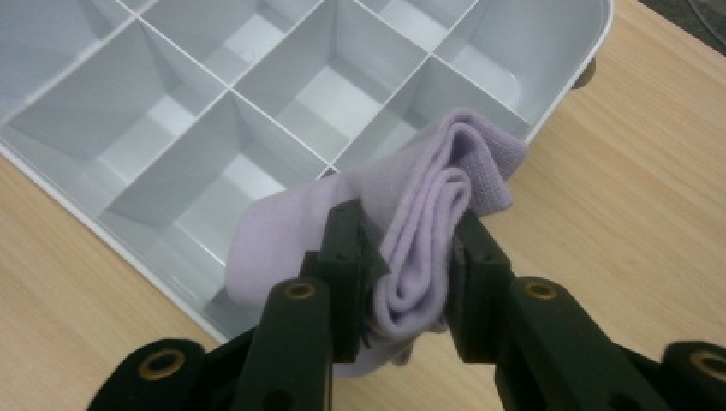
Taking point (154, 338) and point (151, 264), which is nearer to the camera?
point (151, 264)

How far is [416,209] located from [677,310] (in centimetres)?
23.3

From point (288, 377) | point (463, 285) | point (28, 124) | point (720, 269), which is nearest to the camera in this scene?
point (288, 377)

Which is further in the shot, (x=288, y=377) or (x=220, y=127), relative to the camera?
(x=220, y=127)

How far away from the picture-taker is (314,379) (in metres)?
0.049

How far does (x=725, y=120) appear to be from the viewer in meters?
0.256

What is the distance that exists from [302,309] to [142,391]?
25 millimetres

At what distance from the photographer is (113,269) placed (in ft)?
0.671

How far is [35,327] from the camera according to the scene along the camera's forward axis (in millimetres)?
195

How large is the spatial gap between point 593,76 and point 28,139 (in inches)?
13.13

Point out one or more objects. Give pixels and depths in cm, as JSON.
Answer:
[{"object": "folded lilac cloth", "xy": [428, 213], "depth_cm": 8.2}, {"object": "pale blue-grey divided tray", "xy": [53, 180], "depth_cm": 14.5}]

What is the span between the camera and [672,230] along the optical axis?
23.3cm

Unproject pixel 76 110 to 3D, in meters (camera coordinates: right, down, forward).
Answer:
(-0.144, -0.049, 0.186)

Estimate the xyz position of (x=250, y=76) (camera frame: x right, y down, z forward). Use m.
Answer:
(-0.055, -0.065, 0.183)

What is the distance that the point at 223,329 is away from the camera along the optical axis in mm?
126

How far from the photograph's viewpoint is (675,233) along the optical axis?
232 millimetres

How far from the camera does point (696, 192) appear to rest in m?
0.241

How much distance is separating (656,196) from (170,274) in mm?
283
